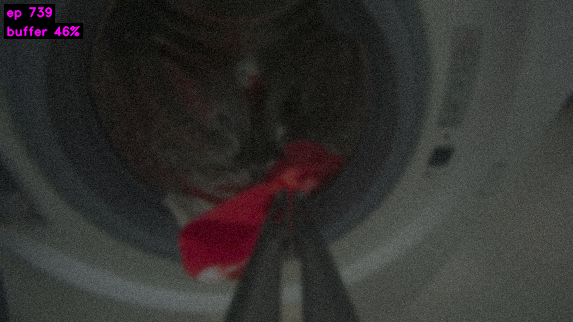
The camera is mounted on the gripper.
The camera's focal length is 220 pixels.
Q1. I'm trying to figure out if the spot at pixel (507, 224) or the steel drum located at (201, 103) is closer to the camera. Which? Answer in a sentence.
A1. From the camera's viewpoint, the closer of the spot at pixel (507, 224) and the steel drum located at (201, 103) is the steel drum located at (201, 103).

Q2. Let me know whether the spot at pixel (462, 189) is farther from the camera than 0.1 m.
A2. Yes.

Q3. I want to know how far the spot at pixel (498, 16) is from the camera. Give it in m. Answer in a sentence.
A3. As far as I can tell, the spot at pixel (498, 16) is 0.140 m from the camera.

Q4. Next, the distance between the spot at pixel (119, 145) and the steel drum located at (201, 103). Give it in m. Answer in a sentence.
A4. From the spot at pixel (119, 145) to the steel drum located at (201, 103) it is 0.253 m.

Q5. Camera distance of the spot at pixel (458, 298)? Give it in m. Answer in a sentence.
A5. The estimated depth of the spot at pixel (458, 298) from the camera is 0.549 m.

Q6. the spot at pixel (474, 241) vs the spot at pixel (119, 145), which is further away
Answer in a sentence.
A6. Between the spot at pixel (474, 241) and the spot at pixel (119, 145), the more distant from the lens is the spot at pixel (474, 241).

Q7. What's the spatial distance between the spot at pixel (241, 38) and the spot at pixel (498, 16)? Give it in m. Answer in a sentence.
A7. The spot at pixel (241, 38) and the spot at pixel (498, 16) sit about 0.369 m from each other.

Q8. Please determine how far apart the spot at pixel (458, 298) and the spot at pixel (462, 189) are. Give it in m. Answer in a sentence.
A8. The spot at pixel (462, 189) lies at a distance from the spot at pixel (458, 298) of about 0.539 m.

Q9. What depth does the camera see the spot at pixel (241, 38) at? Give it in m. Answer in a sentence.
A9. In camera coordinates, the spot at pixel (241, 38) has a depth of 0.401 m.

